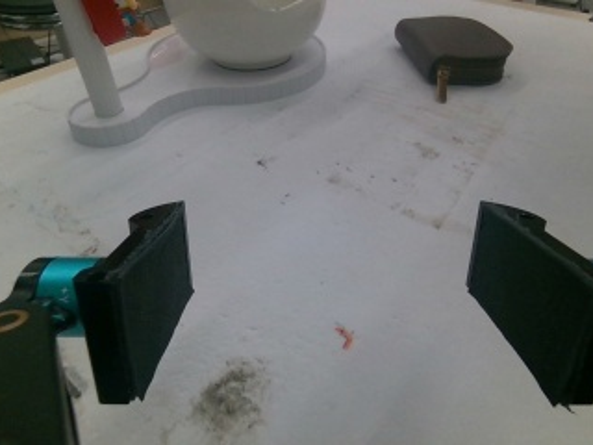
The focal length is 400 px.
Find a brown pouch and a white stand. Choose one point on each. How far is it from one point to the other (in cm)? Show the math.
Brown pouch: pixel (456, 50), depth ~ 35.3 cm
White stand: pixel (184, 82), depth ~ 33.3 cm
Gap in the image plane ~ 23.7 cm
Depth gap = 35.3 - 33.3 = 2.0 cm
Distance = sqrt(gap in the image plane**2 + depth gap**2) = sqrt(23.7**2 + 2.0**2) = 23.8 cm
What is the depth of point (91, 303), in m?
0.07
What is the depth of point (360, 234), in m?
0.22
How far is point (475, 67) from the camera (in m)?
0.35
